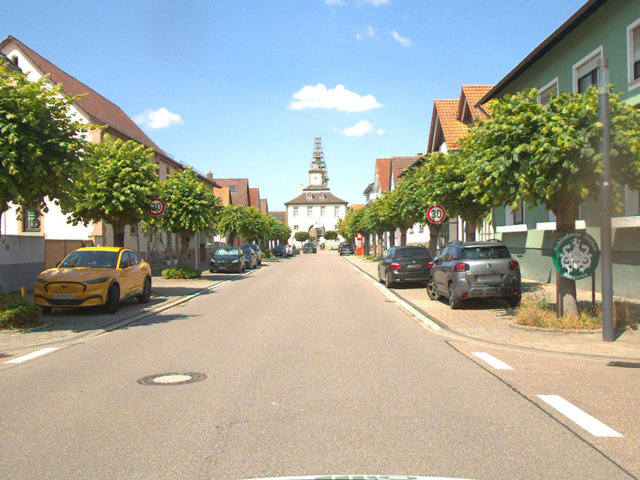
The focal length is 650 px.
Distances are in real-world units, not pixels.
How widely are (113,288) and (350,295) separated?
7.71 metres

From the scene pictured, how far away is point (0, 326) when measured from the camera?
12850 millimetres

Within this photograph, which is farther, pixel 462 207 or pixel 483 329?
pixel 462 207

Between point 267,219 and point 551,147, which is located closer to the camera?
point 551,147

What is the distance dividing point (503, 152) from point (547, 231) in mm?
11153

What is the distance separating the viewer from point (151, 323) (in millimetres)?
14519

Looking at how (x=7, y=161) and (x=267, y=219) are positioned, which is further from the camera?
(x=267, y=219)

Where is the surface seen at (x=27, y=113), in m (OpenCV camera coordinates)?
(-5.66, -2.33, 12.57)

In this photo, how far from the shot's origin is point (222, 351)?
9.67 meters

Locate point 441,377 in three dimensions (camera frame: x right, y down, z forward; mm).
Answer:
(1424, 1542, 7575)

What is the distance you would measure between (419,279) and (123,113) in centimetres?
2982

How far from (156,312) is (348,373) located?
34.1 feet

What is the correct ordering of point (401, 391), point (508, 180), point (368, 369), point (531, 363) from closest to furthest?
point (401, 391), point (368, 369), point (531, 363), point (508, 180)

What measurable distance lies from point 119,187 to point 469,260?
11.0 m

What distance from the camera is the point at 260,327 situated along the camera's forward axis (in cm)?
1252

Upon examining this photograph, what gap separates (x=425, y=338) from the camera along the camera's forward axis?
436 inches

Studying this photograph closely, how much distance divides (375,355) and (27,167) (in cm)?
764

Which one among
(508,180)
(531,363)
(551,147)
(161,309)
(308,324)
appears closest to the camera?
(531,363)

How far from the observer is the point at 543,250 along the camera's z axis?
23.1 meters

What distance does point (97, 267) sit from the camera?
55.5 feet

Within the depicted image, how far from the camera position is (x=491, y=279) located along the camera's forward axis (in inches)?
617

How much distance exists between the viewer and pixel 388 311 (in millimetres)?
16271

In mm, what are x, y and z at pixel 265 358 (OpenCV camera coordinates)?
(-749, 1537, 8819)
